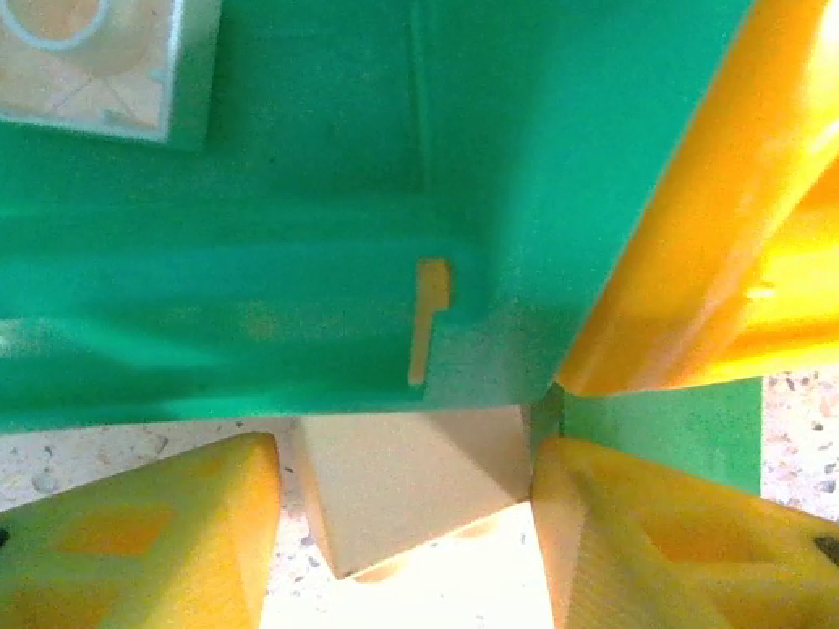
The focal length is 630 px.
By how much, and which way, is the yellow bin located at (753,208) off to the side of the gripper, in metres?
Right 0.025 m.
